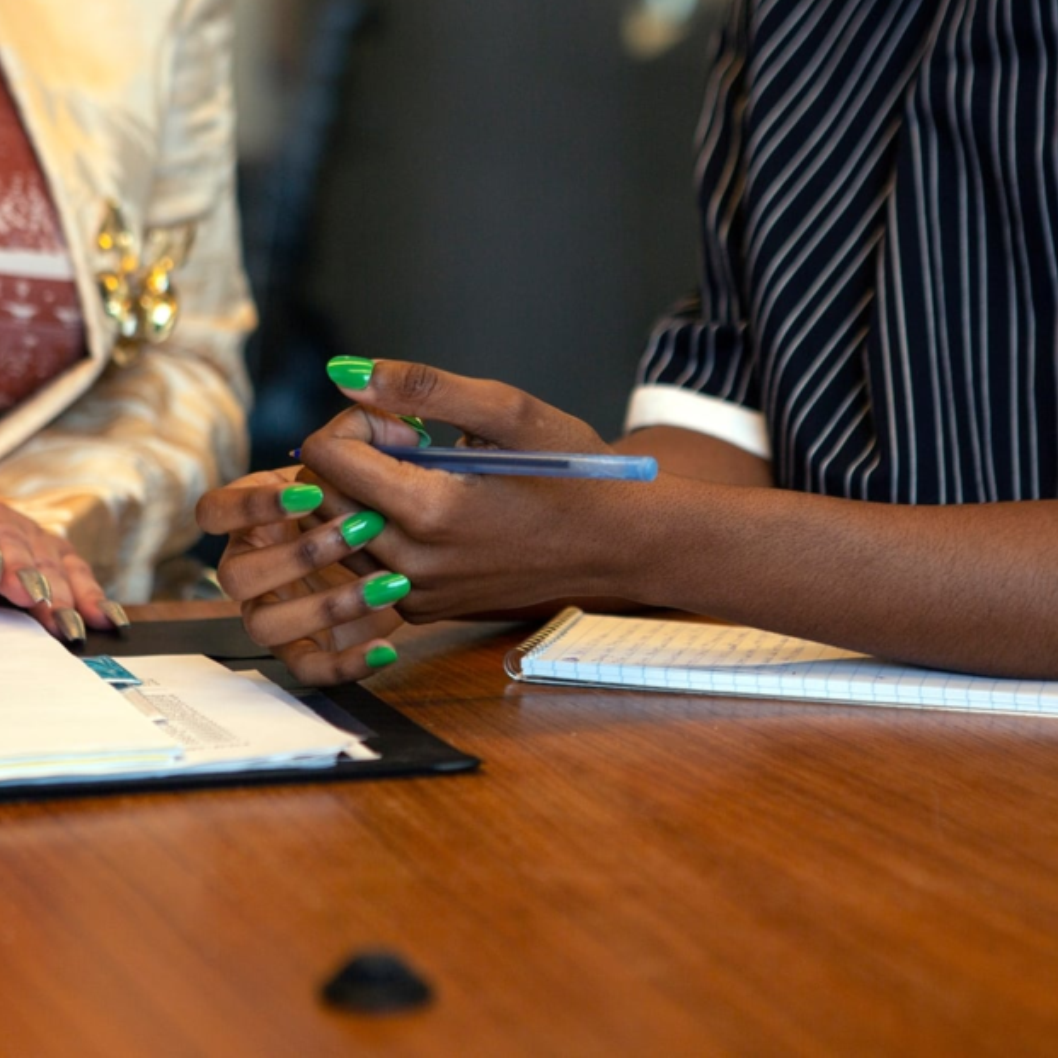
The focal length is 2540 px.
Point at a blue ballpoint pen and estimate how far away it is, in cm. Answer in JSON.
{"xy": [527, 462], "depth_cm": 84.8}
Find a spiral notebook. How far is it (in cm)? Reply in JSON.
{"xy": [760, 670], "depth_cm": 92.7}
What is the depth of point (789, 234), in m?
1.21
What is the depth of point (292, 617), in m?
0.90
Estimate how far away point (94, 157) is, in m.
1.38
